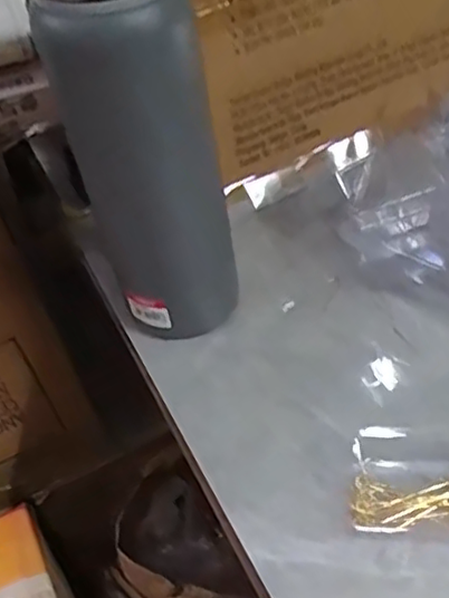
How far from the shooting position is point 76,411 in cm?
78.0

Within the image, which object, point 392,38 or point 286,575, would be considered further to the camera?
point 392,38

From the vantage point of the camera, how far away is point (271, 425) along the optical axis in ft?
1.413

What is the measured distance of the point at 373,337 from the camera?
0.460m

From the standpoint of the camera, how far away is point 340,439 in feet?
1.344

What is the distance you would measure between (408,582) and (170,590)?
1.226 feet

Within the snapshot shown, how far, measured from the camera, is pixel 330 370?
446 mm

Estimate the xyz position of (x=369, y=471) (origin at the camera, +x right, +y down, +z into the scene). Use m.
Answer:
(0.084, 0.101, 0.388)

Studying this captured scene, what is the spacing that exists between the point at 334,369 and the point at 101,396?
15.71 inches

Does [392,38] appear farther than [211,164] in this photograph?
Yes

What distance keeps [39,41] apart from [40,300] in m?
0.307

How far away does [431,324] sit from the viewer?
46.5 cm

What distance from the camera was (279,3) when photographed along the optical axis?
51.7cm

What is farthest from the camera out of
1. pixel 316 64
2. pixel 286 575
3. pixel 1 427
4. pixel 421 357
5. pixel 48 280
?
pixel 1 427

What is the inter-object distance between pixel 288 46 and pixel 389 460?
318 mm

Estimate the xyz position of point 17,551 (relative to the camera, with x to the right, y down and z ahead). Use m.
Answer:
(-0.213, 0.261, 0.697)

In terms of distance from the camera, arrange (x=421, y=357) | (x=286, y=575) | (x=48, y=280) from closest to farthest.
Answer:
1. (x=286, y=575)
2. (x=421, y=357)
3. (x=48, y=280)

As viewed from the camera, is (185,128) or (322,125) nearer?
(185,128)

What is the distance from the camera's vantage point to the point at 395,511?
1.207 ft

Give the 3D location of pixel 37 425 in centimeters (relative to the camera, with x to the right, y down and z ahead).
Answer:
(-20.6, 14.3, 77.1)

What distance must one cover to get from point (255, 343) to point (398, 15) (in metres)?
0.287

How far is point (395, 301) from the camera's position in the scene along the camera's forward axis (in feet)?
1.591

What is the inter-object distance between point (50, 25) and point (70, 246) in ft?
0.873
